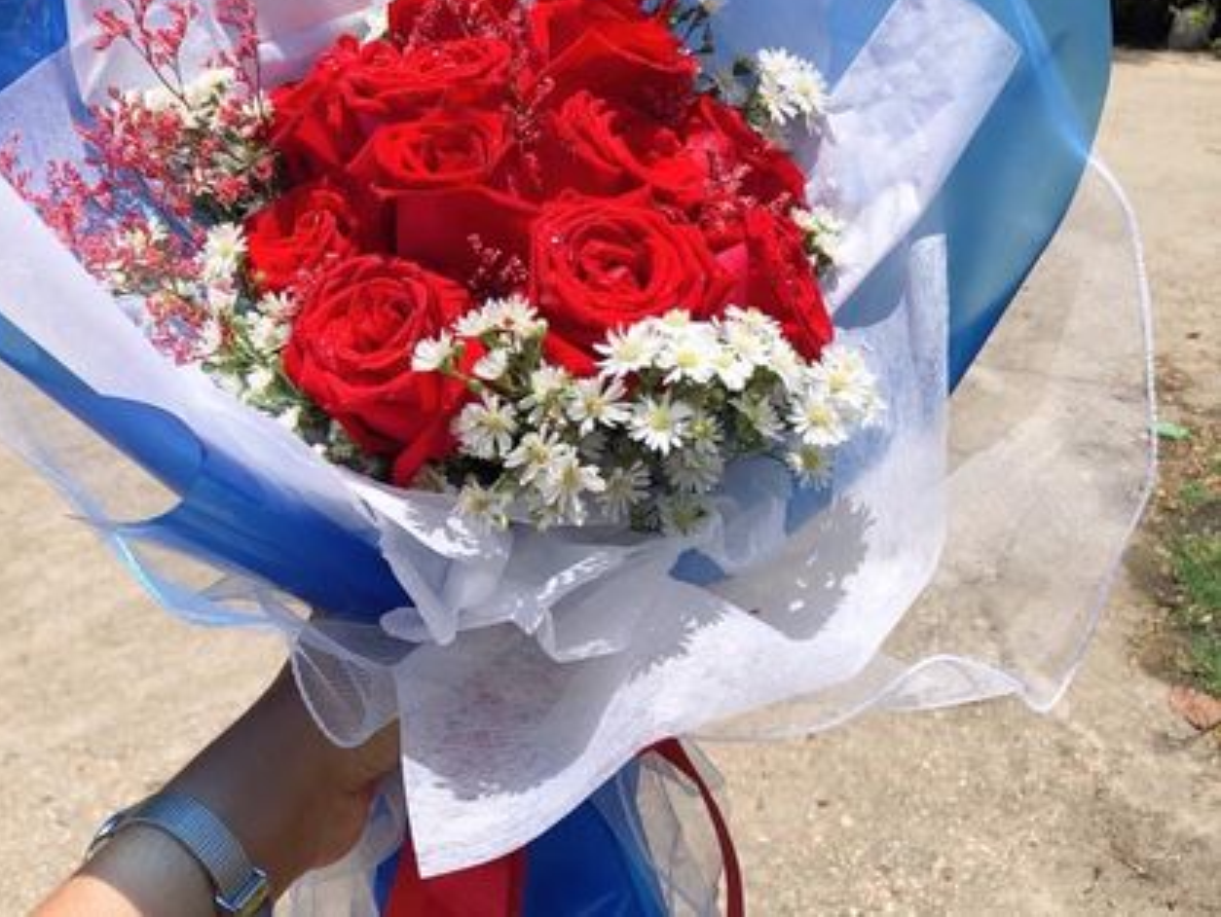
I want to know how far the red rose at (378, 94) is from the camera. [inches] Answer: approx. 32.2 inches
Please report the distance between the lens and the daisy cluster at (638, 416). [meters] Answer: approx. 0.748 meters
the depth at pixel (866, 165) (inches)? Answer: approx. 34.2 inches
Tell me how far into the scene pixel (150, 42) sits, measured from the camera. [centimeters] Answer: approx. 86.0 centimeters
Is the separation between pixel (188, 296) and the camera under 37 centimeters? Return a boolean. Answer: false
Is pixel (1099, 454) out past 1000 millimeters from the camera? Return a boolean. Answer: false
